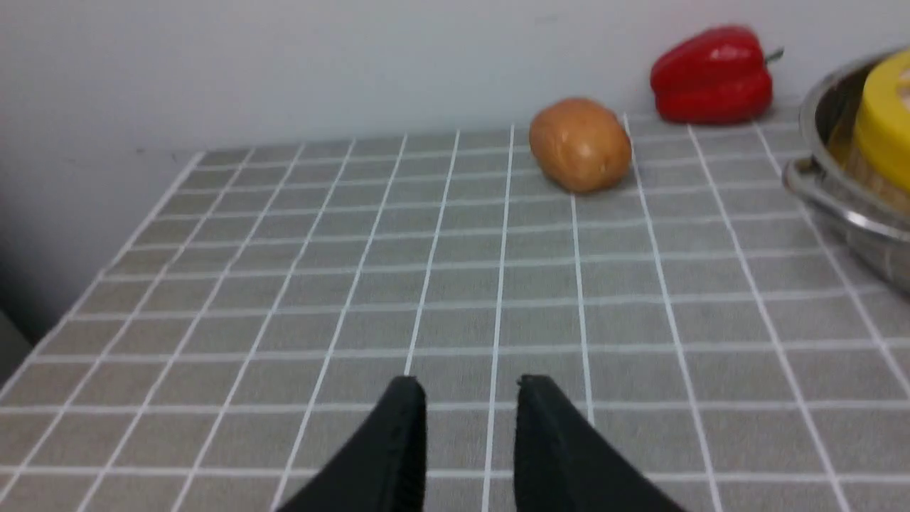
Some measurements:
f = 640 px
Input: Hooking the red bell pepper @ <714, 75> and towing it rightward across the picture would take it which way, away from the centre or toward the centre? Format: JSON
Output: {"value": "away from the centre"}
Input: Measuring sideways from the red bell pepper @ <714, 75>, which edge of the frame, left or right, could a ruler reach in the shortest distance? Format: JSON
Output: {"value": "right"}
